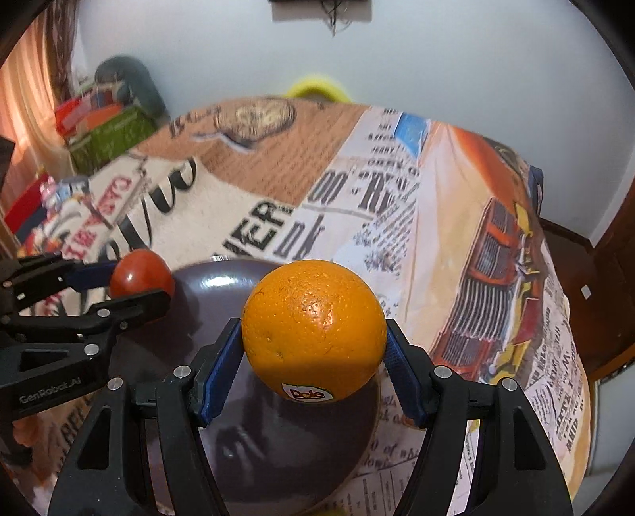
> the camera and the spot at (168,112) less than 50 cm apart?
No
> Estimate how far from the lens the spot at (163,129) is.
32.7 cm
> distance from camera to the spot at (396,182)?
24.8 cm
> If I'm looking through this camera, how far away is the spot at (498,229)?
19.9 cm
